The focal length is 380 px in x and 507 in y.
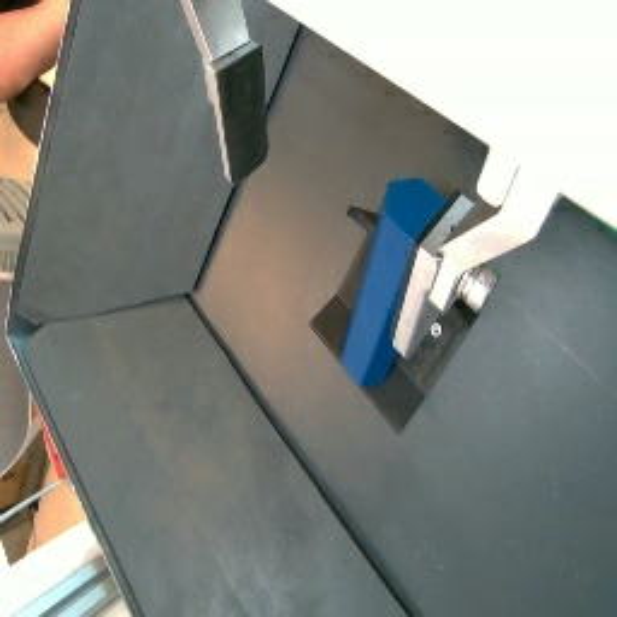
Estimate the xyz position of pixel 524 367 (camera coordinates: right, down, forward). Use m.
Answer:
(0.193, 0.038, 0.323)

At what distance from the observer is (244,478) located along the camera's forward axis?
43.4 centimetres

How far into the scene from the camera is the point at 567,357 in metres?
0.306

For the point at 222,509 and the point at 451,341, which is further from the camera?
the point at 222,509

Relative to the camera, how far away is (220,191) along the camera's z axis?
0.465 meters

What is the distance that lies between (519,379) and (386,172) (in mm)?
188

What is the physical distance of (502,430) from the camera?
0.335 m

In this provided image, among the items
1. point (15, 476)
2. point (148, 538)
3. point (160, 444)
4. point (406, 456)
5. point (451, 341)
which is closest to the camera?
point (451, 341)

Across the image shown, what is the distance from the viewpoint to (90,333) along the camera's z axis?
0.507 meters

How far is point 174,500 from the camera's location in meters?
0.426

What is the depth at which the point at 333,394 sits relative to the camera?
0.421m

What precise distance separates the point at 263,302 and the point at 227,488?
0.168 meters

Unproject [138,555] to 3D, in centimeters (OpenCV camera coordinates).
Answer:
(-17.8, 20.2, 40.6)

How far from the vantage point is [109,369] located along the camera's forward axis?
48.6cm

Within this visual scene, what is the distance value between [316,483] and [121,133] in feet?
1.248

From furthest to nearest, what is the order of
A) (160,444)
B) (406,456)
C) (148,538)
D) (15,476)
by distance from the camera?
(15,476) > (160,444) > (148,538) > (406,456)

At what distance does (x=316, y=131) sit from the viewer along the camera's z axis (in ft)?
1.343

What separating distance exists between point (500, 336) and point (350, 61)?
0.249 metres

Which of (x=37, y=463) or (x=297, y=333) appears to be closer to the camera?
(x=297, y=333)

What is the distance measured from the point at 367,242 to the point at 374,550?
0.824 ft

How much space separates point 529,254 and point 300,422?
272mm

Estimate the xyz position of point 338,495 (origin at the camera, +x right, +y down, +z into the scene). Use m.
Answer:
(0.042, 0.160, 0.428)

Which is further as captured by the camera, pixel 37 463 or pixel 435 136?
pixel 37 463
